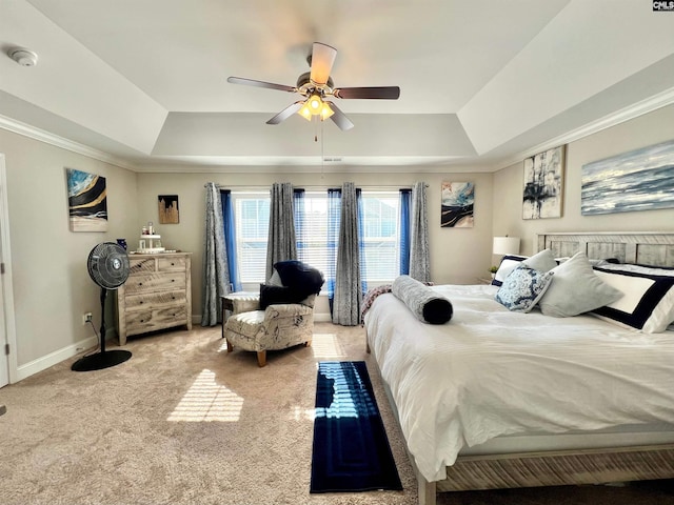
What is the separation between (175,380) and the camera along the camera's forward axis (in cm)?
259

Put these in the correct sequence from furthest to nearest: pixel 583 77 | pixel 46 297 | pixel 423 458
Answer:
pixel 46 297 → pixel 583 77 → pixel 423 458

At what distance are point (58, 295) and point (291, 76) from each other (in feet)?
10.9

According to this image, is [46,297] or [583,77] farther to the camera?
[46,297]

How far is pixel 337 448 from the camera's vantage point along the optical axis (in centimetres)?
177

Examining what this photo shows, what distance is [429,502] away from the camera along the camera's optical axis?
1297 mm

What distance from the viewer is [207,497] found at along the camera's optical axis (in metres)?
1.44

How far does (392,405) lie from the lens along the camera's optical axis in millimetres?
2014

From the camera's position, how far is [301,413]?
2.10m

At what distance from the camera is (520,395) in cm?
128

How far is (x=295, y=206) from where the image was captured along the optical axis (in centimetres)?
419

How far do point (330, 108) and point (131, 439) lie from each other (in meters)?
2.74

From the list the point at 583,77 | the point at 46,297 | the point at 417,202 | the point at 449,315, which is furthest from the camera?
the point at 417,202

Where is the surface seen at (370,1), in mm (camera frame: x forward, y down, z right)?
(1706, -1535, 203)

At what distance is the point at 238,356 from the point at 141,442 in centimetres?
130

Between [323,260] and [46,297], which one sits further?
[323,260]

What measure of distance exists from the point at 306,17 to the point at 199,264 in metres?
3.54

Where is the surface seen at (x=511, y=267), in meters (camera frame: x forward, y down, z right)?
(2.81, 0.15, 1.75)

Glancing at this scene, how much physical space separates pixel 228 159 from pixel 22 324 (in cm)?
267

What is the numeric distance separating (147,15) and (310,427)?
2947 mm

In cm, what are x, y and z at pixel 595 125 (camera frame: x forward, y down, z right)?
(255, -116, 236)

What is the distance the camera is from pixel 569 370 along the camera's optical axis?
1305mm

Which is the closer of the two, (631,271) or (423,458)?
(423,458)
